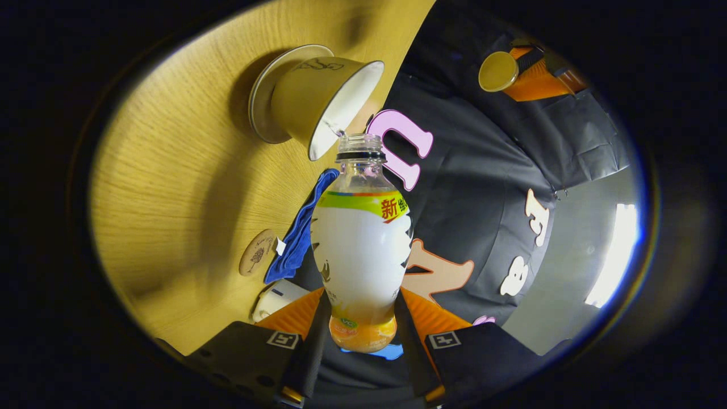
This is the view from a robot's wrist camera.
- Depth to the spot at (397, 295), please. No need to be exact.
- 4 inches
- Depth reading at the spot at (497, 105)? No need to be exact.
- 23 inches
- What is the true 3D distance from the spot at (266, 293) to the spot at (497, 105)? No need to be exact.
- 48 inches
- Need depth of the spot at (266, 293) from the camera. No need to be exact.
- 13 inches
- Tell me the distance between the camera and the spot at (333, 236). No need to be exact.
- 3 inches
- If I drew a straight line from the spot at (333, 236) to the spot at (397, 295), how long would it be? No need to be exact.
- 3 inches
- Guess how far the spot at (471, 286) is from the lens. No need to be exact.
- 24 inches
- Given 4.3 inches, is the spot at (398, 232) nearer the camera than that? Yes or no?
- yes
